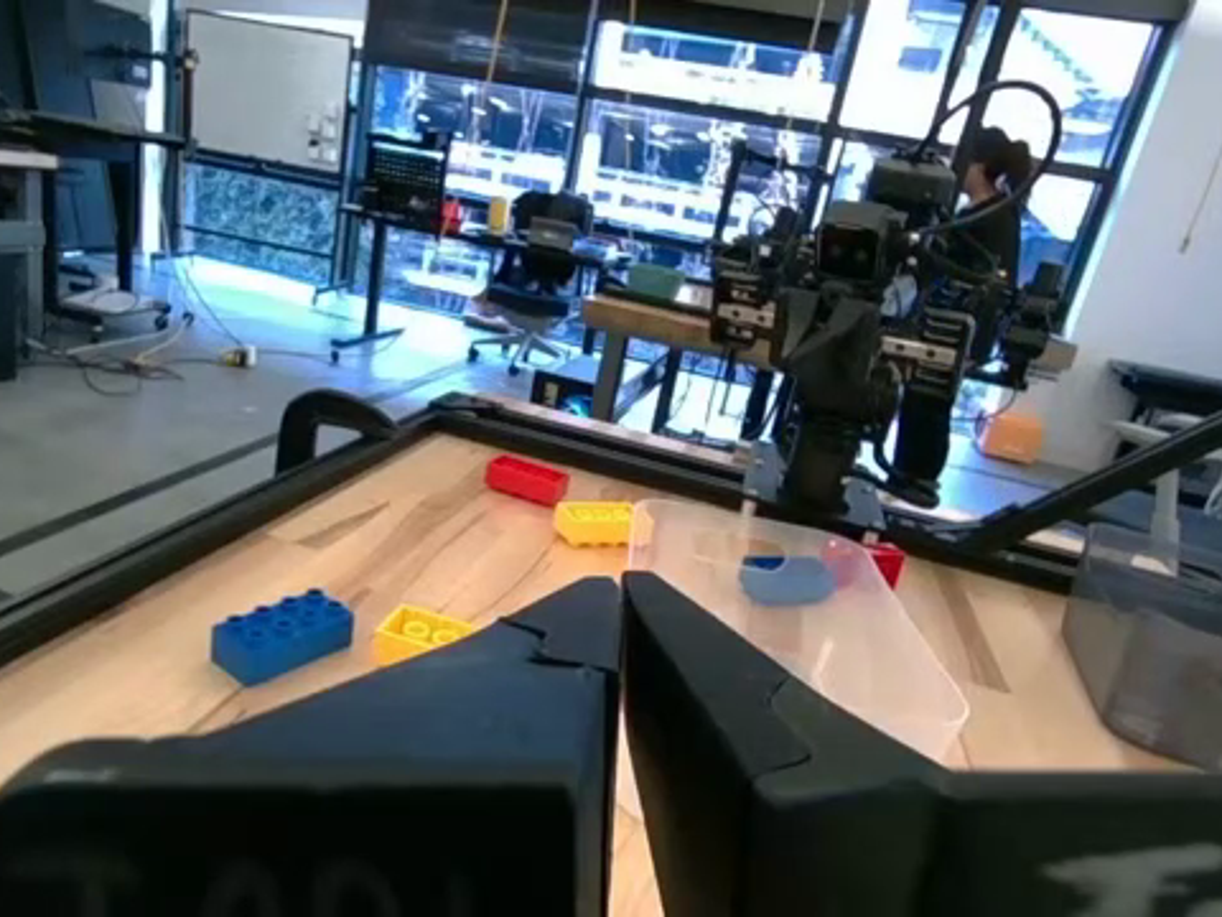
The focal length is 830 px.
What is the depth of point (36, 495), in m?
2.339
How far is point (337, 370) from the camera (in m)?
3.864
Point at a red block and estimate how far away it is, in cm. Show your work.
Location: (518, 475)
Edges: (487, 467), (564, 493)
Apparent size = √((564 - 487)² + (493 - 467)²) = 81 px
Actual size ≈ 7.1 cm
Distance from the camera = focal length · actual size / apparent size = 830 · 7.1 / 81 = 72.8 cm
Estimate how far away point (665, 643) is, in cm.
8.2
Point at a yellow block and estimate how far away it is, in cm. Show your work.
Location: (591, 523)
Edges: (556, 524), (630, 524)
Apparent size = 630 - 556 = 74 px
Actual size ≈ 5.8 cm
Distance from the camera = focal length · actual size / apparent size = 830 · 5.8 / 74 = 65.1 cm
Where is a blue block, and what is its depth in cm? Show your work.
Location: (273, 638)
Edges: (215, 661), (349, 612)
Apparent size = √((349 - 215)² + (661 - 612)²) = 143 px
Actual size ≈ 6.9 cm
Distance from the camera = focal length · actual size / apparent size = 830 · 6.9 / 143 = 40.0 cm
